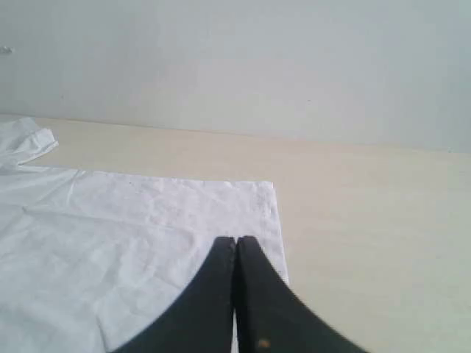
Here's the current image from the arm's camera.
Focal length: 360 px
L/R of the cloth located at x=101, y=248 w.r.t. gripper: left
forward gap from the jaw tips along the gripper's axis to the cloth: 24.9 centimetres
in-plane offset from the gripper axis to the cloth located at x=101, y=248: left: 14.5 centimetres, then down: 16.0 centimetres
